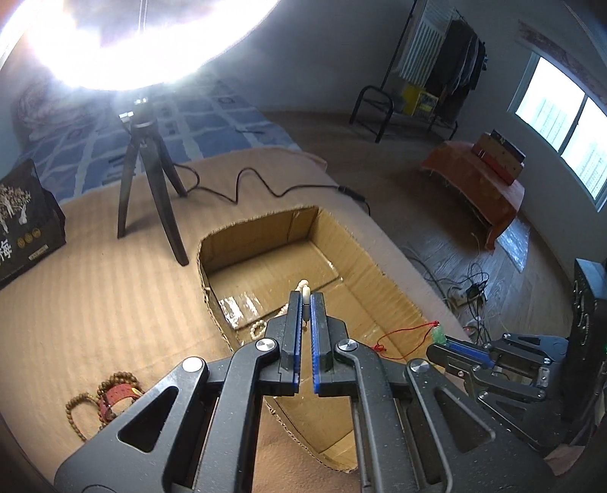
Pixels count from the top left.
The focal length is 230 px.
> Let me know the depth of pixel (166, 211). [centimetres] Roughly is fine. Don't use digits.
Twenty-four centimetres
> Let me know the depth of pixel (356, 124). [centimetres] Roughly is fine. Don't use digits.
One hundred seventy-four centimetres
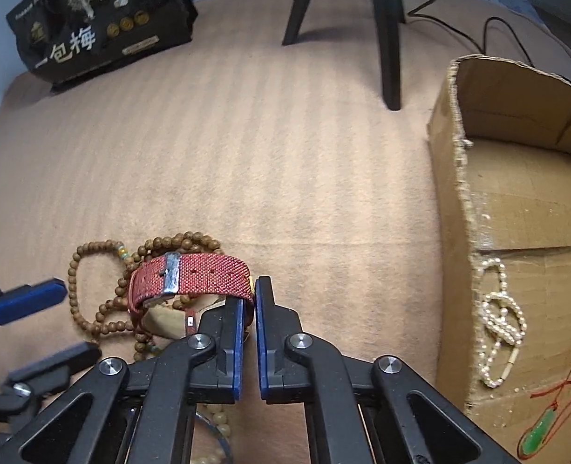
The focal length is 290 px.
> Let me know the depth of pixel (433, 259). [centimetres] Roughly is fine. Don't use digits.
Fourteen centimetres
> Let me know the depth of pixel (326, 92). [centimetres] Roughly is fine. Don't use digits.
Twenty centimetres
